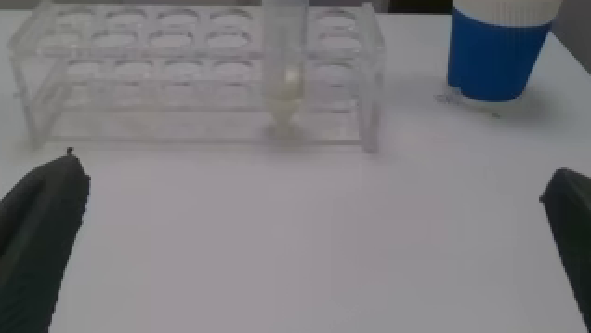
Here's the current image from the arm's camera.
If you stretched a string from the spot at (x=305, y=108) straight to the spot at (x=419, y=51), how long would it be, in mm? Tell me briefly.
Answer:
I'd say 175 millimeters.
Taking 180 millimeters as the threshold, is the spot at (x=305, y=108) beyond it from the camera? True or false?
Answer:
true
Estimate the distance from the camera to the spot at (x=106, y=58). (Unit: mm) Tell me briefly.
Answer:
Maybe 386 millimeters.
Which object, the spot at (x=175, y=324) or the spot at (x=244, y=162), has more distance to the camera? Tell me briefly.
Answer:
The more distant is the spot at (x=244, y=162).
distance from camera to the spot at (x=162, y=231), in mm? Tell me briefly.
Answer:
Around 342 millimeters.
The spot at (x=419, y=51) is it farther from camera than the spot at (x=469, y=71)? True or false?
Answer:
true
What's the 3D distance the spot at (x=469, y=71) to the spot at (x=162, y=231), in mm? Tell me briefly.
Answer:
I get 259 millimeters.
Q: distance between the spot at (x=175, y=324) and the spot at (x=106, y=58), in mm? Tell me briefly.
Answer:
About 186 millimeters, straight-line.
